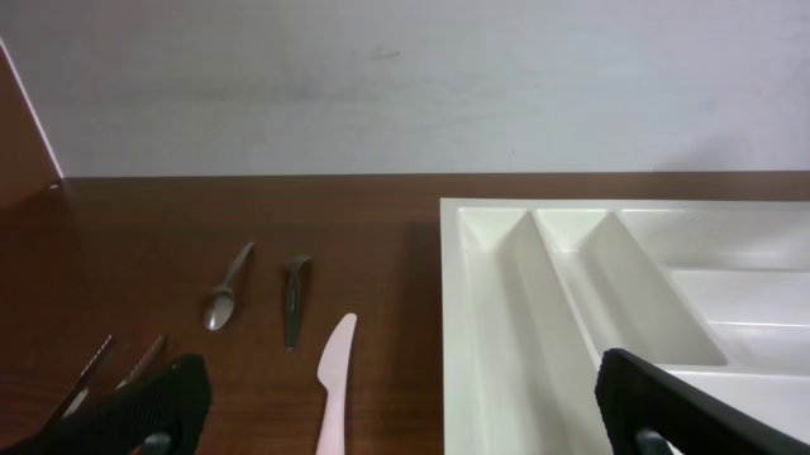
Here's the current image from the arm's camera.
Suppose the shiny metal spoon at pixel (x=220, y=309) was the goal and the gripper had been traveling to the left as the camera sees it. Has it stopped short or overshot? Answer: stopped short
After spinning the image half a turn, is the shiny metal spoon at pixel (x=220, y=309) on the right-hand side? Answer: yes
